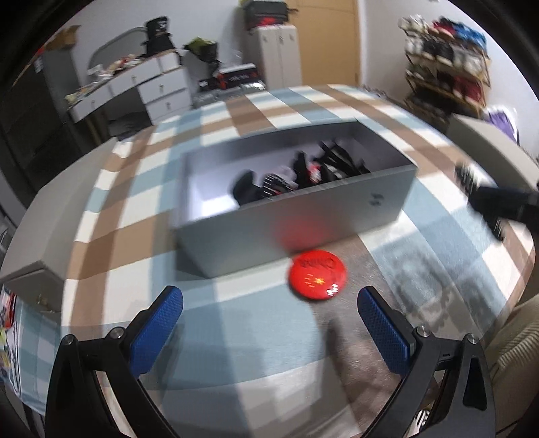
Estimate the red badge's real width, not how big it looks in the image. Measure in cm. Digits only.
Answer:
4.4
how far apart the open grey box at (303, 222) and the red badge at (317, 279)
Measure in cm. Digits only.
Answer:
4.1
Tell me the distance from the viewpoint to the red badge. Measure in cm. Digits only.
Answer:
14.1
